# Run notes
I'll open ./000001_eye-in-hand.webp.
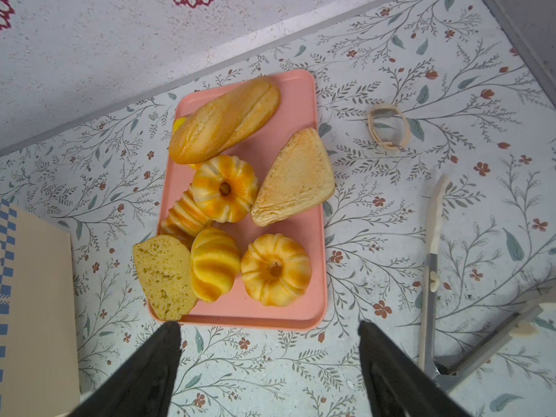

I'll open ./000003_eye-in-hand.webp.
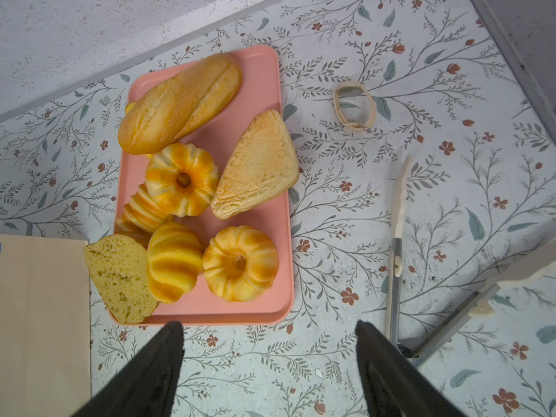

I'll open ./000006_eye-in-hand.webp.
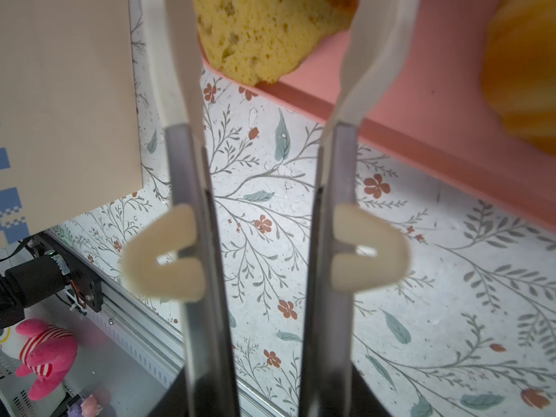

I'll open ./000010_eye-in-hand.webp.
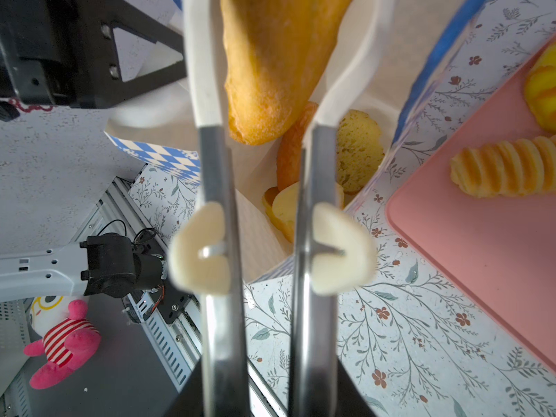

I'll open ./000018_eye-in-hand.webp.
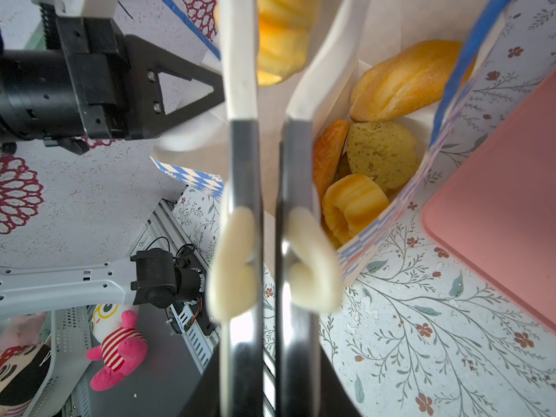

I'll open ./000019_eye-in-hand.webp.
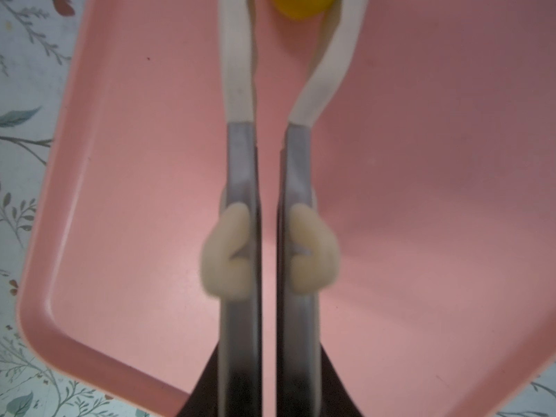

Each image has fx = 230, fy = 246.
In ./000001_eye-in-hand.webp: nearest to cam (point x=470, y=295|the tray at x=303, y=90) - point x=470, y=295
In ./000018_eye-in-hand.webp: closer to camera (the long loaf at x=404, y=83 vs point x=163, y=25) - the long loaf at x=404, y=83
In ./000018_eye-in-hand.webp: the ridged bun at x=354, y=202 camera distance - 269 mm
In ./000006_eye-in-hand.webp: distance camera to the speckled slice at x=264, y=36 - 116 mm
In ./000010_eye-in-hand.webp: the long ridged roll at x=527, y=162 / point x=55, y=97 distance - 436 mm
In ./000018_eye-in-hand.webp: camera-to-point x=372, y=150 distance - 311 mm
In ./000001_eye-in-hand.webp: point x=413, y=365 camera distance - 71 mm
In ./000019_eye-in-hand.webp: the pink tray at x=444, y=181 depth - 115 mm
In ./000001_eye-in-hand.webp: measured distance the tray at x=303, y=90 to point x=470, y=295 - 349 mm
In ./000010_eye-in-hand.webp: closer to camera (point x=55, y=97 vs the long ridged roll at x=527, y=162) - point x=55, y=97
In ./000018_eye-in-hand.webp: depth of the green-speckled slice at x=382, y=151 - 306 mm
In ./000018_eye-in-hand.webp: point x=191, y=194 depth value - 628 mm
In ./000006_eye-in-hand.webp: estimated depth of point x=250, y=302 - 221 mm
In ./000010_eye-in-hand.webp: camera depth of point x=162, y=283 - 452 mm
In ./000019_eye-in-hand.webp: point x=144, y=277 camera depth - 132 mm
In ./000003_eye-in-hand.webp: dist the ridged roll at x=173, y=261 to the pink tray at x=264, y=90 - 262 mm
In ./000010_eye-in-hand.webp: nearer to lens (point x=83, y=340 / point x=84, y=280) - point x=84, y=280
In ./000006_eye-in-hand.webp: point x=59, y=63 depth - 141 mm
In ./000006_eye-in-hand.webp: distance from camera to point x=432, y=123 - 120 mm
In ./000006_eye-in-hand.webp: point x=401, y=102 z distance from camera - 123 mm
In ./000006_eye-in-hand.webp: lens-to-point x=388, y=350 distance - 173 mm
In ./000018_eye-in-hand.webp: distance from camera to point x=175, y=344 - 493 mm
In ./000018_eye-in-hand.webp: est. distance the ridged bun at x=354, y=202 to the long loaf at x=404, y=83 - 131 mm
